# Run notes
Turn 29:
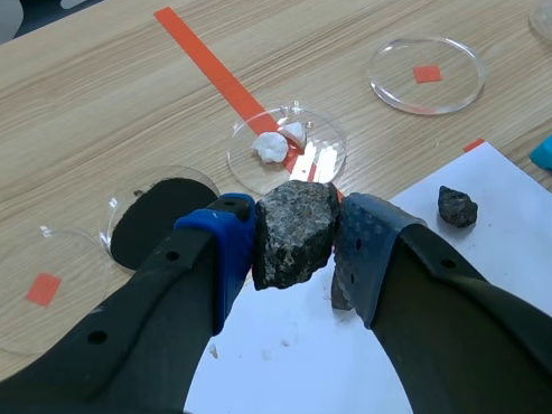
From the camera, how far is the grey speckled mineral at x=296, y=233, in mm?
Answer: I'd estimate 127 mm.
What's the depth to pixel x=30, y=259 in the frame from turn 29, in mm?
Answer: About 303 mm from the camera.
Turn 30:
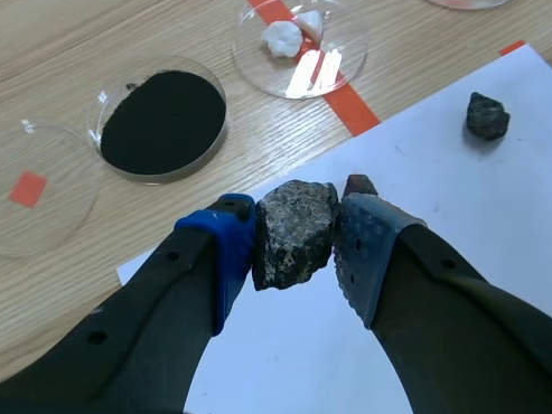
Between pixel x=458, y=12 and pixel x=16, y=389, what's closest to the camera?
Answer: Pixel x=16, y=389, by the look of it.
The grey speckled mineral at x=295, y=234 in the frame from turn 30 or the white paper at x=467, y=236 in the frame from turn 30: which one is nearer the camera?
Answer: Pretty sure it's the grey speckled mineral.
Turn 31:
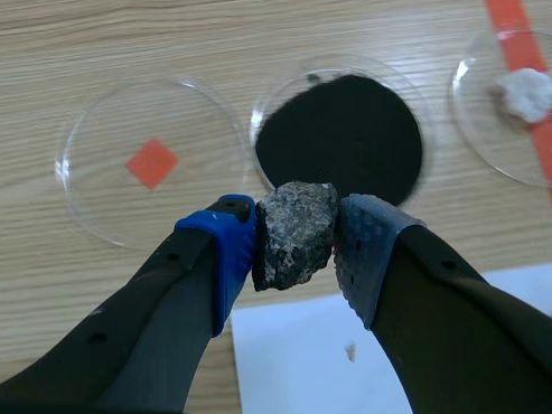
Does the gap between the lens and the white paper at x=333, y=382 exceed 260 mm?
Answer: no
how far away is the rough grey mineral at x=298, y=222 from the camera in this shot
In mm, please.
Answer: Somewhere near 132 mm.
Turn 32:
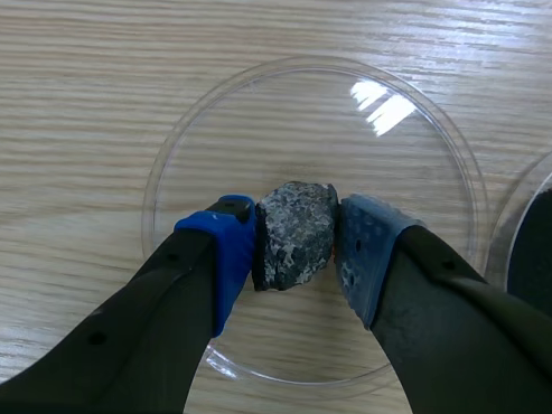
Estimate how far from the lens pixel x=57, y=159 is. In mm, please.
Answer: 129 mm from the camera.
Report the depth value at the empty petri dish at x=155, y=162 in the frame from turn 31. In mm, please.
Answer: Close to 212 mm.
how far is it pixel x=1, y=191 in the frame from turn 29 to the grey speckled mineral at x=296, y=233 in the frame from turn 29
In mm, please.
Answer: I get 313 mm.
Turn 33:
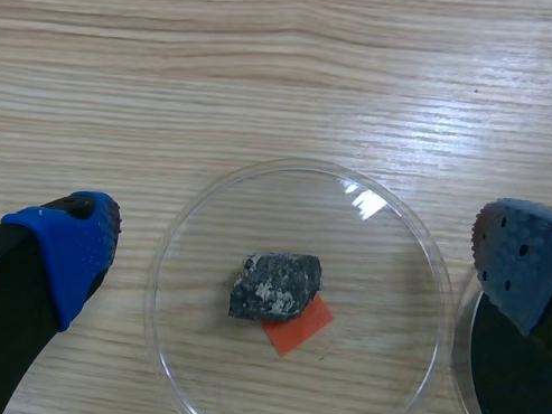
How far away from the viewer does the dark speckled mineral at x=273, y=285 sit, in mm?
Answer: Roughly 121 mm.
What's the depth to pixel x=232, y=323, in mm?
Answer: Roughly 140 mm.
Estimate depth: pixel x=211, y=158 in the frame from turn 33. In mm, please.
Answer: Roughly 150 mm from the viewpoint.
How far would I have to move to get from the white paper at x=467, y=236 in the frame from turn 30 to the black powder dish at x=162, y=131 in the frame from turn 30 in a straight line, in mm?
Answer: Around 190 mm, point to point.
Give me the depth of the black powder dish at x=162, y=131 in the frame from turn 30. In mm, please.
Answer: Estimated at 274 mm.
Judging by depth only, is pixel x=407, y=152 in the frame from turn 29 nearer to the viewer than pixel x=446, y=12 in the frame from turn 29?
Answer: yes
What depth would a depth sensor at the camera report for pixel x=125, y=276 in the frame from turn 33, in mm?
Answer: It's about 142 mm away.
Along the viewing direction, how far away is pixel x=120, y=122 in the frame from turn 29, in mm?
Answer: Roughly 373 mm from the viewpoint.
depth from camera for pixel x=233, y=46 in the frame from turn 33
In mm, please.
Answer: About 157 mm from the camera.
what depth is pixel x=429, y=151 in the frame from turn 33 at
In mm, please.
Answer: It's about 152 mm away.
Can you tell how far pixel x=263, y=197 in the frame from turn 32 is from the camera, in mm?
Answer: I'd estimate 129 mm.
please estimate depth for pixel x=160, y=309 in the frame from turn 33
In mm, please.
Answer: Depth: 140 mm.
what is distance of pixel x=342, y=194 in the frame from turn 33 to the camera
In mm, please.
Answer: Close to 148 mm.
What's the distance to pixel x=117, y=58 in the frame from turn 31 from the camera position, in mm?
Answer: Its depth is about 228 mm.
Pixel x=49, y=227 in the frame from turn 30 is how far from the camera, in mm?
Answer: Somewhere near 255 mm.
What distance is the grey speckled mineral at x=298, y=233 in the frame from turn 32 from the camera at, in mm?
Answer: Depth: 130 mm.
